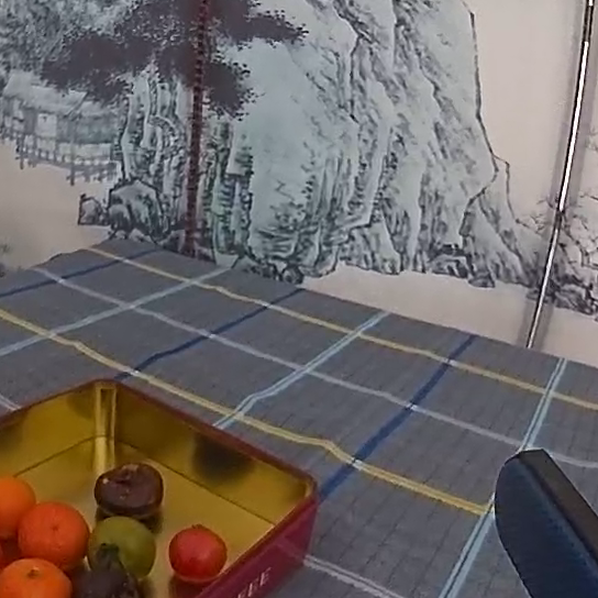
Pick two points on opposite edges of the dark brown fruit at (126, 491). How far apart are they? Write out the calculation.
Real size ~ 4.1 cm
Edges: (95, 491), (163, 491)
Size in the image = 163 - 95 = 68 px
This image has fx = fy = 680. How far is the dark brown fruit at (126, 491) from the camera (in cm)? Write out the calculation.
Distance from the camera = focal length * real size / size in the image = 680 * 4.1 / 68 = 41.0 cm
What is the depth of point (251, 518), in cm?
39.5
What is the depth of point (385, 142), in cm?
82.9
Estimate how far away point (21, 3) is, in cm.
100.9
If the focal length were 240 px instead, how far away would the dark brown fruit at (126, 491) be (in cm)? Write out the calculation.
Distance from the camera = focal length * real size / size in the image = 240 * 4.1 / 68 = 14.5 cm
